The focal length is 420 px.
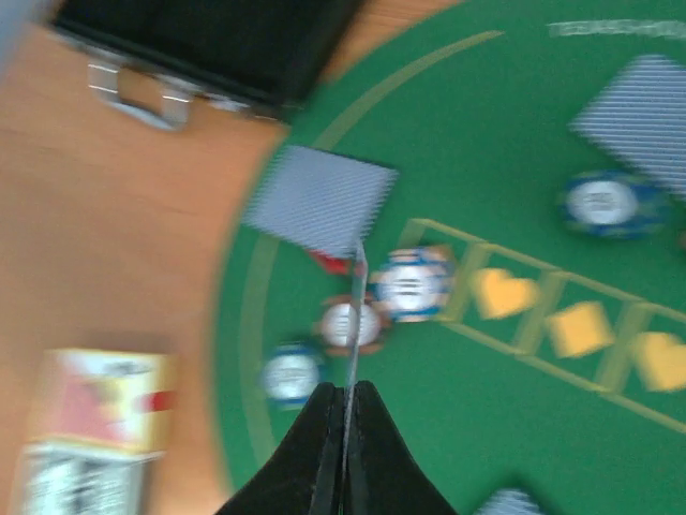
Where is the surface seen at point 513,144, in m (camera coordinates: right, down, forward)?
(0.111, -0.073, 0.273)

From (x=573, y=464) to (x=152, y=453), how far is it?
26.6 cm

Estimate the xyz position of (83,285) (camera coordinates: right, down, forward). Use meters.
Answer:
(-0.223, 0.025, 0.357)

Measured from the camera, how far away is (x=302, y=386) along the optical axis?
26.4 cm

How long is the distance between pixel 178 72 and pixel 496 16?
9.71 inches

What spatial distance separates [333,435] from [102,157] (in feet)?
1.325

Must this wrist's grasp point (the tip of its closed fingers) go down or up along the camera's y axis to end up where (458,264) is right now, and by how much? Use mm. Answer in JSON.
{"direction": "up", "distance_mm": 29}

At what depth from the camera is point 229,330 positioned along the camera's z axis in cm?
30.4

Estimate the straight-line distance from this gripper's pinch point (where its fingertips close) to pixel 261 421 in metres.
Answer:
0.209

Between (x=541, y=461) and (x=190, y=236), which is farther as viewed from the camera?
(x=190, y=236)

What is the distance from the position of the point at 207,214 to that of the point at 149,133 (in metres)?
0.108

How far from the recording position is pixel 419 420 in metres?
0.252

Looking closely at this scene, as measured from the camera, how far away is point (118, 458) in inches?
11.25

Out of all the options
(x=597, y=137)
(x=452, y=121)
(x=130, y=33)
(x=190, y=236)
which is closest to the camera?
(x=597, y=137)

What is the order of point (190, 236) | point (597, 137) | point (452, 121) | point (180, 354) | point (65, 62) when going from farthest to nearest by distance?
point (65, 62), point (190, 236), point (180, 354), point (452, 121), point (597, 137)

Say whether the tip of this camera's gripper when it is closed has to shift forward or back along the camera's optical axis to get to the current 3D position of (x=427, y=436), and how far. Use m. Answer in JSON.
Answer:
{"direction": "forward", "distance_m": 0.153}

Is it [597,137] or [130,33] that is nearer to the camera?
[597,137]

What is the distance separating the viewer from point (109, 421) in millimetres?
294

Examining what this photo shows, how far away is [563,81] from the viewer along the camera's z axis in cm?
27.3

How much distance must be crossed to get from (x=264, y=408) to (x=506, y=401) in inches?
6.08

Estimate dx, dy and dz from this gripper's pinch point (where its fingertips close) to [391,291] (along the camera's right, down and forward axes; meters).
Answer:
(0.028, -0.013, 0.163)

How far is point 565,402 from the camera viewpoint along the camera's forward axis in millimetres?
231

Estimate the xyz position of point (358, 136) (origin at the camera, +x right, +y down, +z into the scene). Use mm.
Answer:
(11, -88, 309)

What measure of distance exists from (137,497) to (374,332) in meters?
0.196

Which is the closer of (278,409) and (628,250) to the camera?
(628,250)

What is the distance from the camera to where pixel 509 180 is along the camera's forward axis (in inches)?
10.58

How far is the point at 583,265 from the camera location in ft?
0.802
